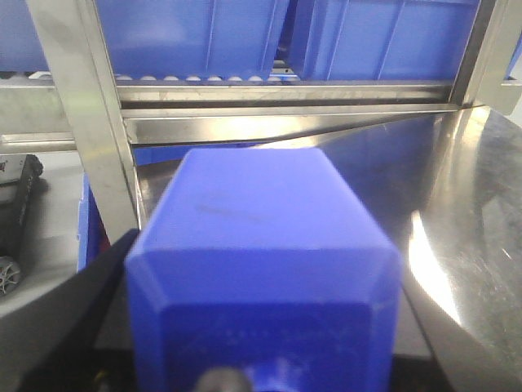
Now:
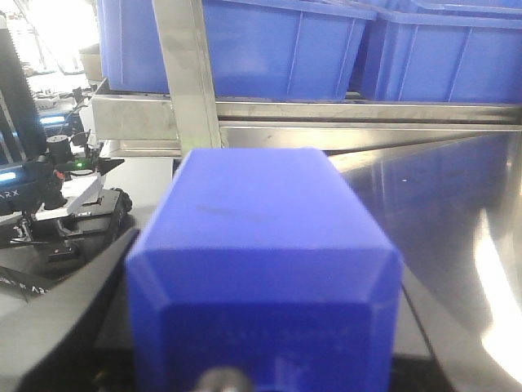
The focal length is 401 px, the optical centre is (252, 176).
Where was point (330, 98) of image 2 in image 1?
[255, 74]
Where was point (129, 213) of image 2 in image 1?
[41, 177]
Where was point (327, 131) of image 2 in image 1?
[251, 118]
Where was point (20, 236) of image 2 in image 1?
out of view
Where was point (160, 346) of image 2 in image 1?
on the gripper
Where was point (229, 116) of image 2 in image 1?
[136, 101]
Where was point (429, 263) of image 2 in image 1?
hidden
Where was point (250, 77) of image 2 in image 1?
[161, 52]
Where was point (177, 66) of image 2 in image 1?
[59, 49]
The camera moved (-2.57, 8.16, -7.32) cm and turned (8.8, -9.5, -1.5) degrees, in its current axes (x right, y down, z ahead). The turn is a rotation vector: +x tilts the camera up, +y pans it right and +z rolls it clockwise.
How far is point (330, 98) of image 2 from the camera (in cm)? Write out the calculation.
Match in image 1: (255, 74)
Lens distortion: small
Without the rotation = (255, 74) rotated by (-8.8, 9.5, 1.5) degrees = (323, 138)
Shift in y = 138 − 98 = 40 px
Pixels from centre = 138 − 176 = -38 px
Depth = (focal length × move down − pixels from centre × move ahead) ÷ shift = (401 × 8.16 − (-38) × (-7.32)) ÷ 40 = (3272.16 − 278.16) ÷ 40 = 2994 ÷ 40 = 74.8 cm
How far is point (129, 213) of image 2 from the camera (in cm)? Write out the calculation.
Match in image 1: (41, 177)
Lens distortion: small
Without the rotation = (41, 177) rotated by (-8.8, 9.5, 1.5) degrees = (117, 233)
Shift in y = 233 − 213 = 20 px
Pixels from centre = 233 − 176 = 57 px
Depth = (focal length × move down − pixels from centre × move ahead) ÷ shift = (401 × 8.16 − 57 × (-7.32)) ÷ 20 = (3272.16 − (-417.24)) ÷ 20 = 3689.4 ÷ 20 = 184.5 cm
